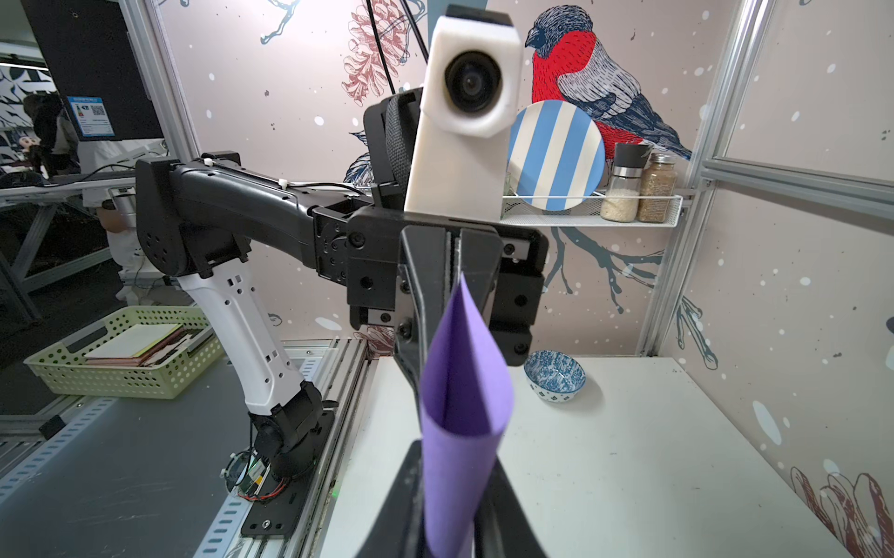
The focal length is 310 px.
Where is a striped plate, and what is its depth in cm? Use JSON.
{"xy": [557, 148], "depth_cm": 60.9}
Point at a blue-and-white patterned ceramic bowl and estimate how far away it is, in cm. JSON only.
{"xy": [557, 378], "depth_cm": 67.1}
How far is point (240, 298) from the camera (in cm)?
38.9
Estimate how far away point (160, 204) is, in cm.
30.9
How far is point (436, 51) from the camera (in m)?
0.109
